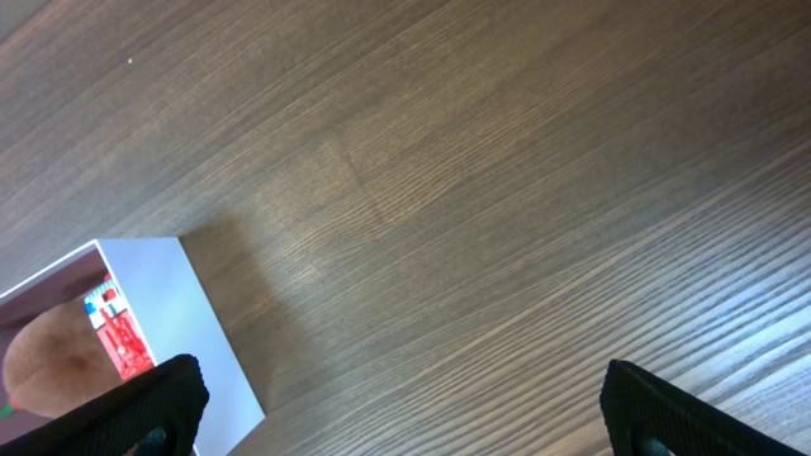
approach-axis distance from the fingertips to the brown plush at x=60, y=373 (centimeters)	17.0
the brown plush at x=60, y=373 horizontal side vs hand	left
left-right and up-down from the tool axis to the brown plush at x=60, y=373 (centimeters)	left 27.0 / down 16.7
